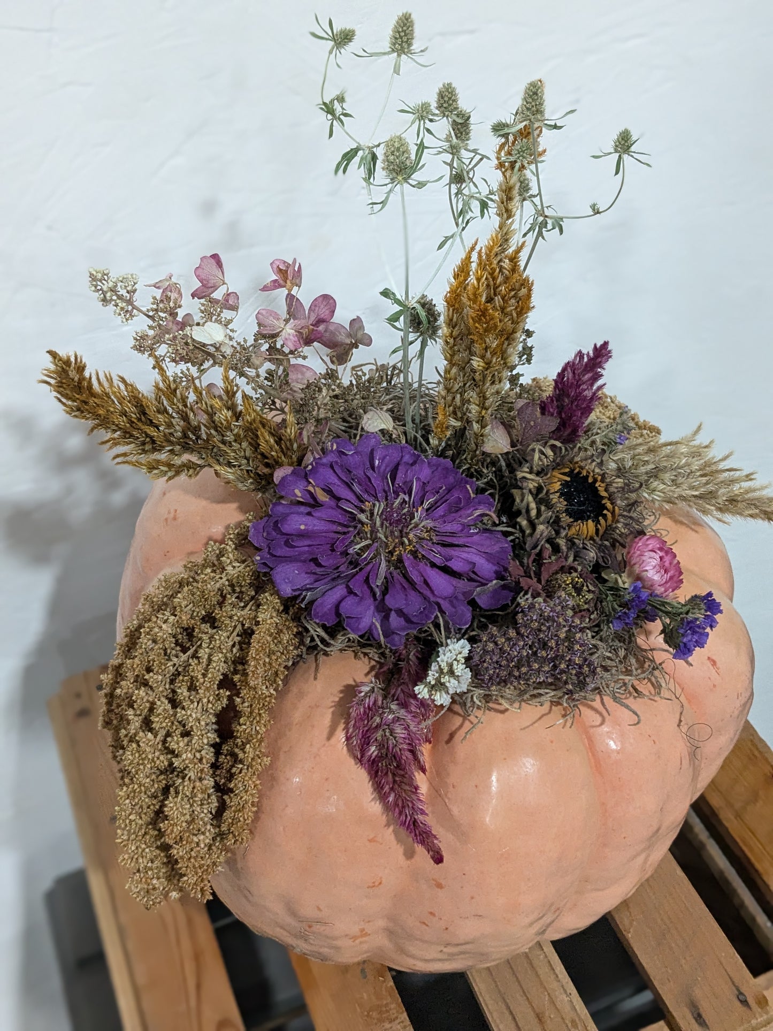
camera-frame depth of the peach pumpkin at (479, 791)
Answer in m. Roughly 0.543m.
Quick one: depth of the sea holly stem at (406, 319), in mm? I'd estimate 547mm.
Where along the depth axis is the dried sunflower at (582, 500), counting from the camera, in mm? Looks like 565mm.
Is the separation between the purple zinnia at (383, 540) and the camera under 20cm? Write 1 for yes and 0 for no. 0
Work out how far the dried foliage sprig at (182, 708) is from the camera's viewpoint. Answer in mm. The depth is 541mm.
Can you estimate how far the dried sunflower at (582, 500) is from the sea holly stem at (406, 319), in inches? Just about 4.4in.
